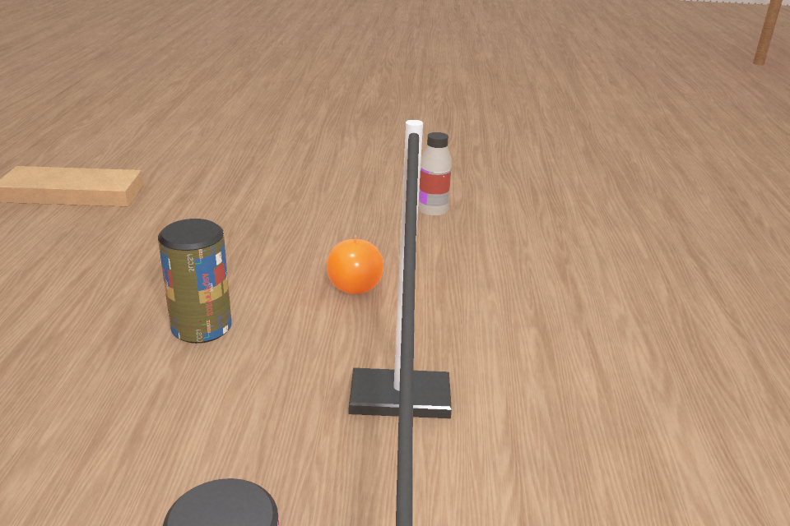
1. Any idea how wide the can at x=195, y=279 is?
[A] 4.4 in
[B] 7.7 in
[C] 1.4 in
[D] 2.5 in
[D] 2.5 in
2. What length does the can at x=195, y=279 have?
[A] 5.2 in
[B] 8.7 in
[A] 5.2 in
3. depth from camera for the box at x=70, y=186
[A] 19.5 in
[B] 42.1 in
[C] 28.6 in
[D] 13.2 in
[B] 42.1 in
